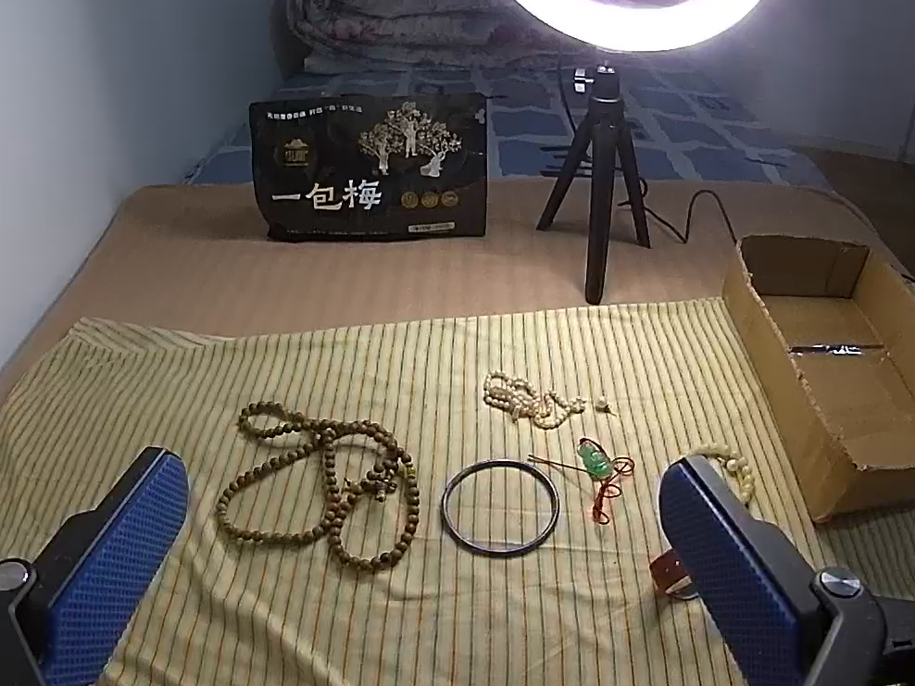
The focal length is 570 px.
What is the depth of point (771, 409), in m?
0.360
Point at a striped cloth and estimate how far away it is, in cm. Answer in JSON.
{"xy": [322, 681], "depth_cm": 24.1}
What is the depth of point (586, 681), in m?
0.234
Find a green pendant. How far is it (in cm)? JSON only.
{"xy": [591, 458], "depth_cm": 35.2}
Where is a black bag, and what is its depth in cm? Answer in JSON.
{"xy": [370, 168], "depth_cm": 55.4}
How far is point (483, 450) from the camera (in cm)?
36.5
